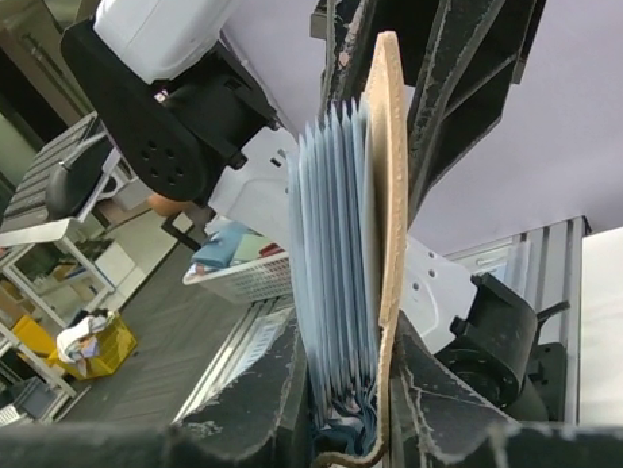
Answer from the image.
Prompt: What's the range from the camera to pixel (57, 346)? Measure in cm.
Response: around 347.5 centimetres

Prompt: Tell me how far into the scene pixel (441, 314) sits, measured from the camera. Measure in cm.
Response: around 39.5 centimetres

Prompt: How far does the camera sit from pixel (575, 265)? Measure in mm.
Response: around 618 millimetres

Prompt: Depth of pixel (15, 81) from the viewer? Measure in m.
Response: around 4.832 metres

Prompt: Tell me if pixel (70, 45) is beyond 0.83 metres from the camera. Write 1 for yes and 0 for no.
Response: 0

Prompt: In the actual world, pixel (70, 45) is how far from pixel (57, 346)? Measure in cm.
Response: around 346.1 centimetres

